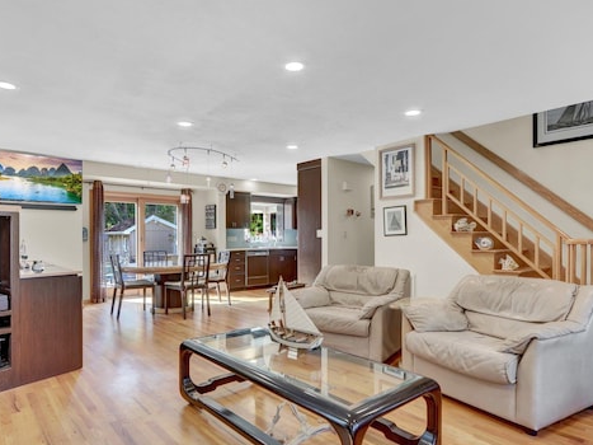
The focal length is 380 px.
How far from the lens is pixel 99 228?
662 centimetres

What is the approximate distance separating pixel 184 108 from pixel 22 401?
9.11ft

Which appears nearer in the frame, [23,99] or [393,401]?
[393,401]

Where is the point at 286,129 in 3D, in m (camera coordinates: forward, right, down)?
(4.47, -0.13, -1.08)

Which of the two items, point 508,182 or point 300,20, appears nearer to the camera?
point 300,20

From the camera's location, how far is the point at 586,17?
2.27 metres

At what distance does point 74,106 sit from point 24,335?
82.8 inches

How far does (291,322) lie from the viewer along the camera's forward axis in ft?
8.38

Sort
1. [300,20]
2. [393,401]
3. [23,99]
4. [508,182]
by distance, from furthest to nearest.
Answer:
[508,182]
[23,99]
[300,20]
[393,401]

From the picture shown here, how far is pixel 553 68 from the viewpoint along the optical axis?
295 cm

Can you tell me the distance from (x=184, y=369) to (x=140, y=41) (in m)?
2.22

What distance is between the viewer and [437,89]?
3.34 m

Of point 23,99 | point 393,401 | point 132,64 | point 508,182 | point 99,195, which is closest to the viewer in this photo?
point 393,401

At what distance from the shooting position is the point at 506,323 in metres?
2.96

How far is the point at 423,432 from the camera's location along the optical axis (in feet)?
7.06

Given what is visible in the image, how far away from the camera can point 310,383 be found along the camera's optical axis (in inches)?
76.8

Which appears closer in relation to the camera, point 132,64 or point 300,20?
point 300,20

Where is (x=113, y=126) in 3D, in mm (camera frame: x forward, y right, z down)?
(4206, -2071, -1076)

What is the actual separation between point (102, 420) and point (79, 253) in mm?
4372

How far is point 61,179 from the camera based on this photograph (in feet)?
19.0

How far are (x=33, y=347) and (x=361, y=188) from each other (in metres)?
5.21

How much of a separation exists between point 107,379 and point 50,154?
13.4ft

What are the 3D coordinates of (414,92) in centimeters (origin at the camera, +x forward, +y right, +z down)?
(339, 101, -112)
